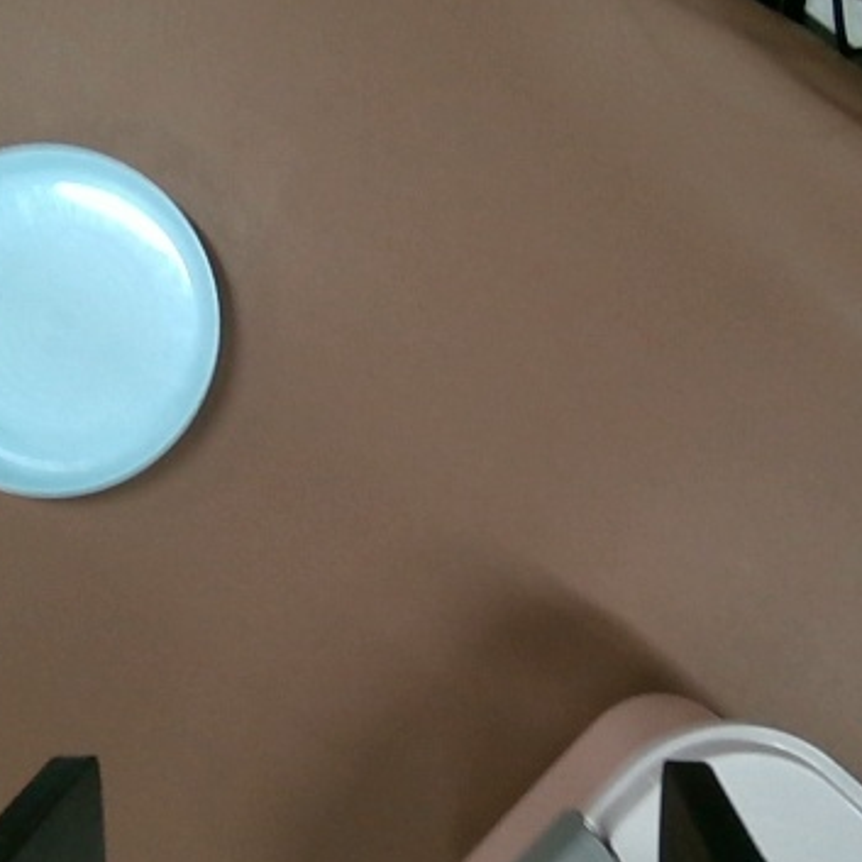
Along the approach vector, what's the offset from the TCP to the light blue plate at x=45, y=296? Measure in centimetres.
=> 36.1 centimetres
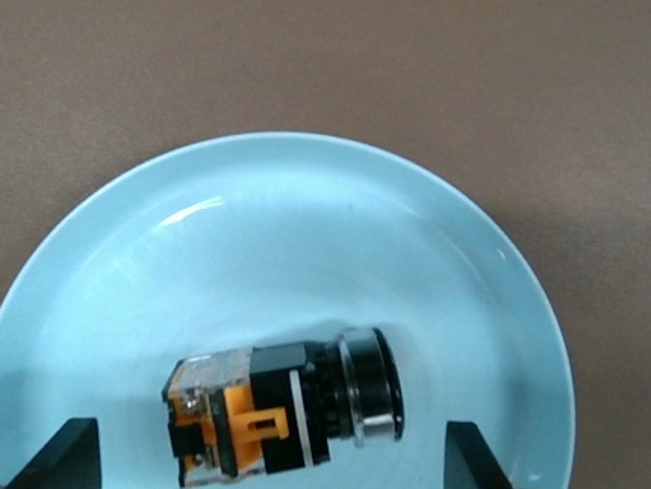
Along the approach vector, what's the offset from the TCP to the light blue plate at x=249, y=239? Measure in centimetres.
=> 3.0 centimetres
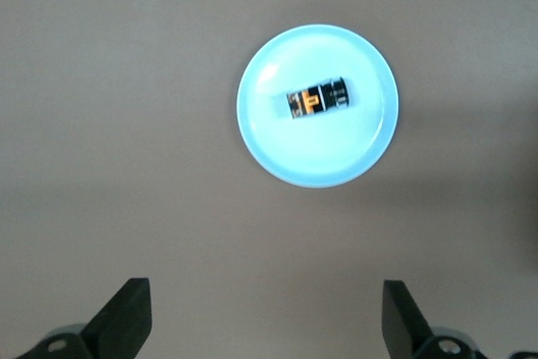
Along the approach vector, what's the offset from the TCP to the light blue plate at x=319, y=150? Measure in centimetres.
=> 31.6 centimetres
